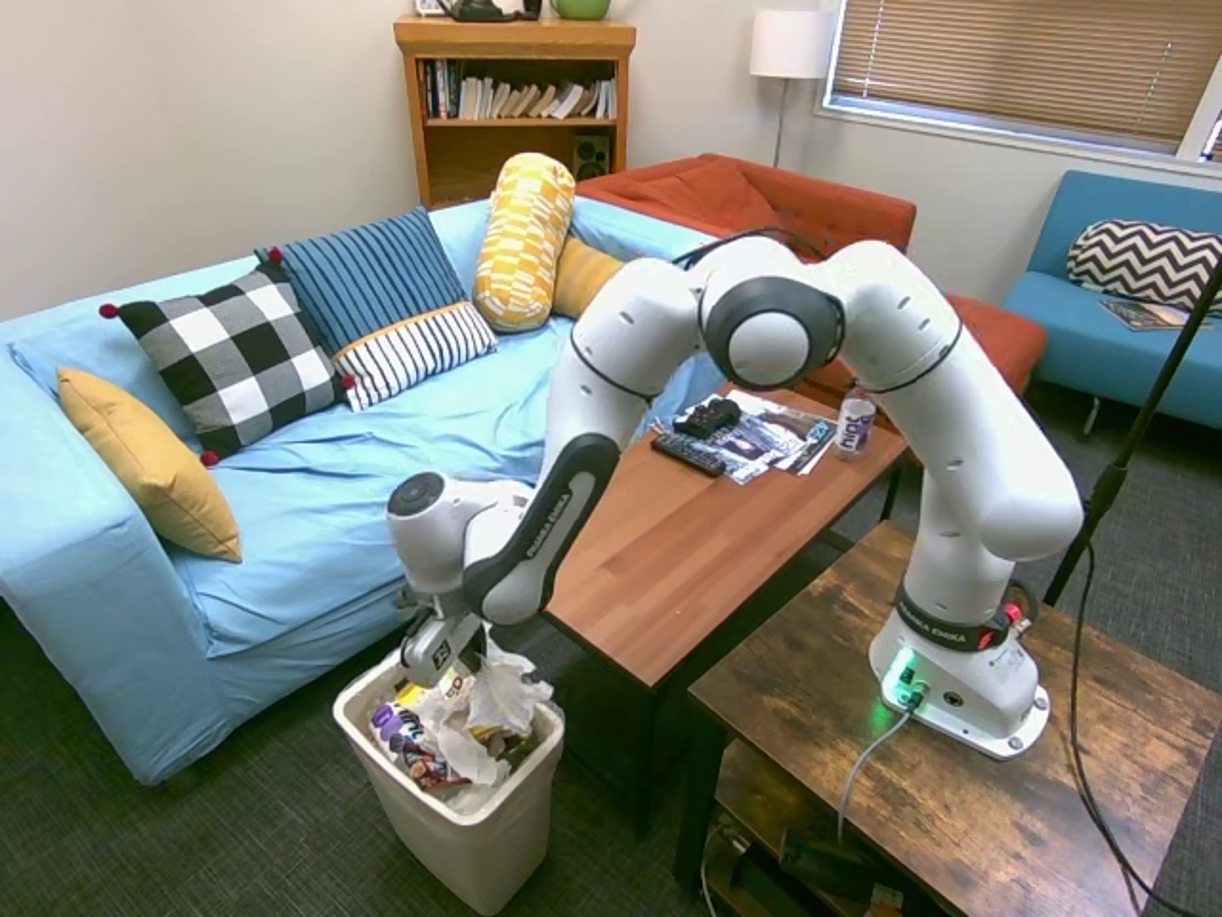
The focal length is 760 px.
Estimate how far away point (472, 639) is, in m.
1.021
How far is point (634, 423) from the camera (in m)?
0.787
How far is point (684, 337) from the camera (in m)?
0.754
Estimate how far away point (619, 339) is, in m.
0.738
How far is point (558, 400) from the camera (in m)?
0.777
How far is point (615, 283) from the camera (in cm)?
74.4
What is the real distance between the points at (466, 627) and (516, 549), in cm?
24.9
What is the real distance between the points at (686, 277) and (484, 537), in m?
0.354
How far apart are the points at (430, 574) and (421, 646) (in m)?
0.097
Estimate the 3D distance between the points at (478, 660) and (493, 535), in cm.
29.4
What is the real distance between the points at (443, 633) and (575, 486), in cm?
30.9
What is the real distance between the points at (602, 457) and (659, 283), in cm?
17.9
